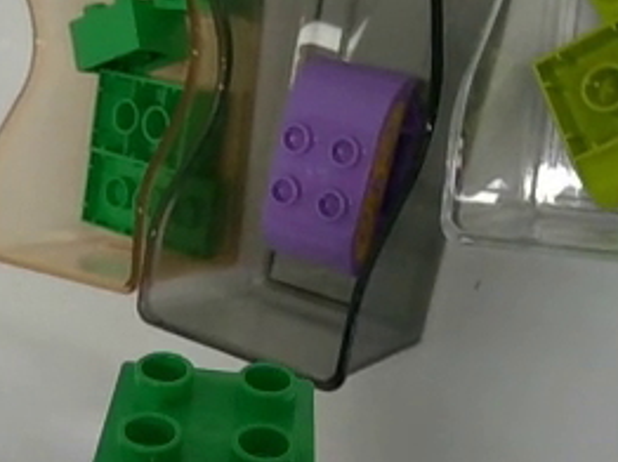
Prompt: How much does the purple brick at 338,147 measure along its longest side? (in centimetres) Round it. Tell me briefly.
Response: 6 cm, roughly.

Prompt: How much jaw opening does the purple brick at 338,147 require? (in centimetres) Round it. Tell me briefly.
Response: 3 cm wide.

